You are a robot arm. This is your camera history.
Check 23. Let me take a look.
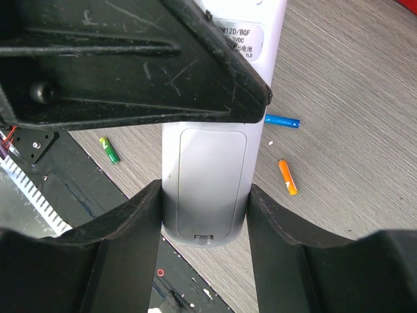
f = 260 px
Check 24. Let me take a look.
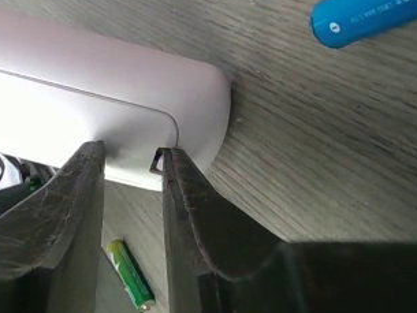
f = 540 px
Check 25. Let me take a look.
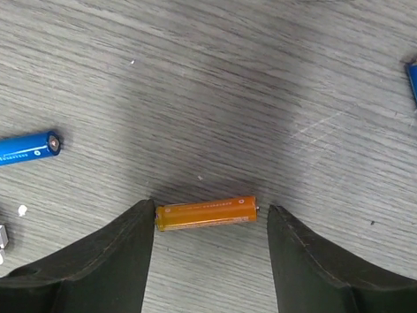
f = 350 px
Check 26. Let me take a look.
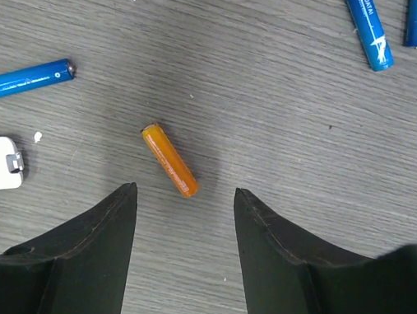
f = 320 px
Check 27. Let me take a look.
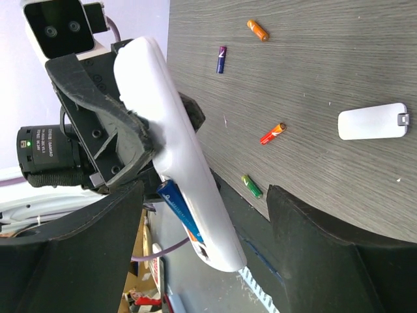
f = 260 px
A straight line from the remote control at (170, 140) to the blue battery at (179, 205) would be 39 mm long.
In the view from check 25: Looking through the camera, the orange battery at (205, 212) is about 143 mm away.
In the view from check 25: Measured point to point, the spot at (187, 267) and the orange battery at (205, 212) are 34 mm apart.
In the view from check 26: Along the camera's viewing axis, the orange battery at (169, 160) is 162 mm out.
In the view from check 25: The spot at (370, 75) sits 129 mm from the camera.
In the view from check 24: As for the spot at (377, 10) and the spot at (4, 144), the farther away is the spot at (4, 144).
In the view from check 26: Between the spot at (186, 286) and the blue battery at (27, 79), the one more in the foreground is the blue battery at (27, 79).
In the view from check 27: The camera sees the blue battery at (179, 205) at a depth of 141 mm.
